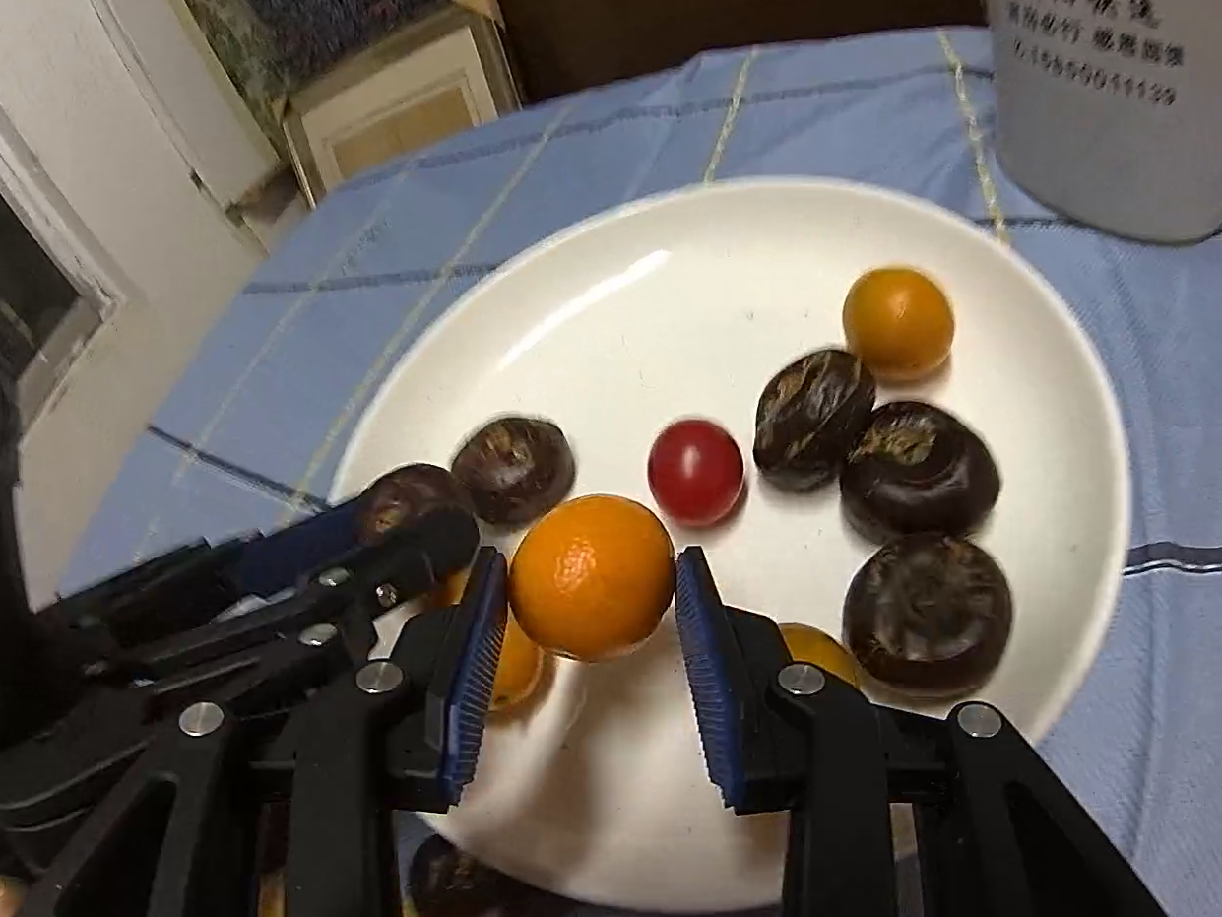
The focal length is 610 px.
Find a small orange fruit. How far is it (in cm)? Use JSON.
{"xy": [593, 575], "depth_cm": 11.4}
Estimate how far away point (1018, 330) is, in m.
0.156
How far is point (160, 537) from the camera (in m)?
0.321
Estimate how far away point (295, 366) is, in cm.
37.6
